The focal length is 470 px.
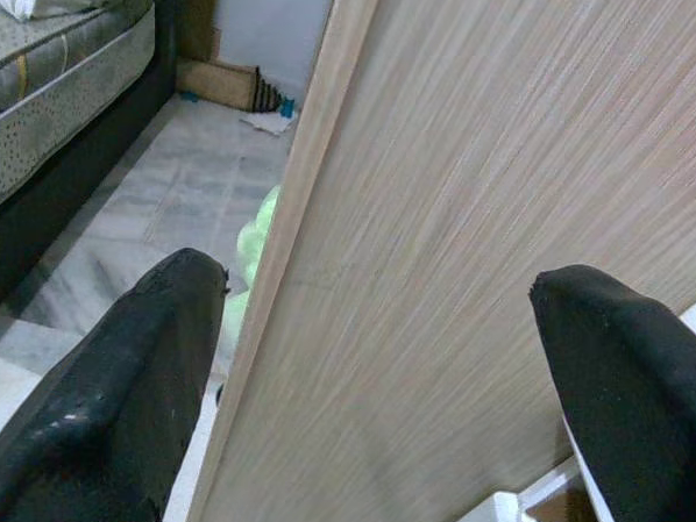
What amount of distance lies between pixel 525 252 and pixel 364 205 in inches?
3.70

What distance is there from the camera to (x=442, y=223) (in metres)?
0.25

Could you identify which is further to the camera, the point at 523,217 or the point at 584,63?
the point at 523,217

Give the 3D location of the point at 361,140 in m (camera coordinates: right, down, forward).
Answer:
(0.006, -0.056, 0.222)

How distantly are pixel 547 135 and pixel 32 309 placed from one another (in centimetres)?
99.0

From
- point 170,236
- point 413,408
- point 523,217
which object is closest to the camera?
point 523,217

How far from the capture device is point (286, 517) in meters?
0.54

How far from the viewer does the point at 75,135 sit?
975 millimetres

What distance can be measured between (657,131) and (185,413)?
0.752ft

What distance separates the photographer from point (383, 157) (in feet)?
0.75

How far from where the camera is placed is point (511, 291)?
11.18 inches

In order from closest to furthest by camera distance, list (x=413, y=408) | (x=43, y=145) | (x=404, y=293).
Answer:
(x=404, y=293), (x=413, y=408), (x=43, y=145)

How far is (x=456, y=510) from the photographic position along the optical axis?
0.50 m

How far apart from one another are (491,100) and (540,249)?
0.09 metres

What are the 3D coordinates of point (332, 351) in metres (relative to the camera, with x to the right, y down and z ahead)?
(-0.011, 0.063, 0.333)

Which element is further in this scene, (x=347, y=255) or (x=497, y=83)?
(x=347, y=255)

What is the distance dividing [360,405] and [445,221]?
18.9 centimetres

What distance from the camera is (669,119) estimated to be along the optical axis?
0.688 ft

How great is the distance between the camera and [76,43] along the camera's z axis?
91.0 centimetres

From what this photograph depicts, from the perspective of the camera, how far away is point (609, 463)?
3.01 inches

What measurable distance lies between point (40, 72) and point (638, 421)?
1019 millimetres

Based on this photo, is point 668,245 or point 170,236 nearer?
point 668,245

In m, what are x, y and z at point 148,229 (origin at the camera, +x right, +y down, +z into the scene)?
(-0.488, -0.076, 1.156)
